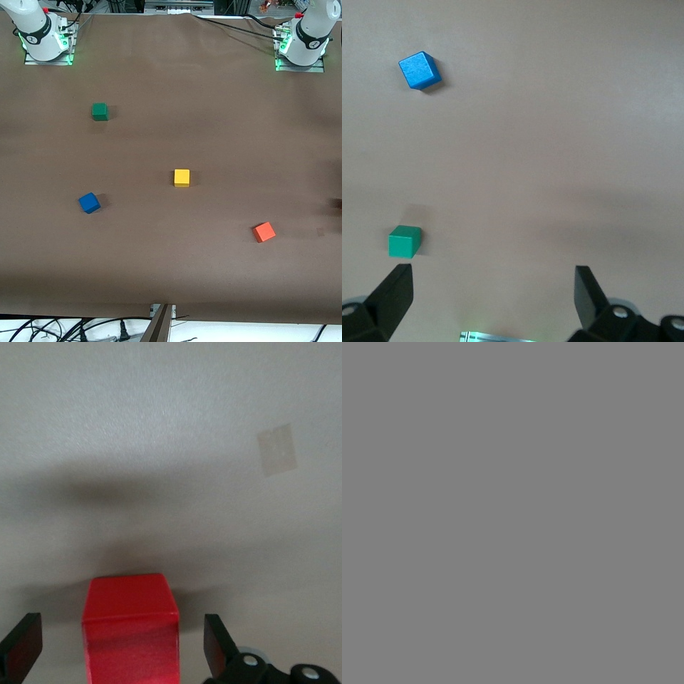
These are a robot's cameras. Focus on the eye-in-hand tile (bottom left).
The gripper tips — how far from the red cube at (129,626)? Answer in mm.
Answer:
~29 millimetres
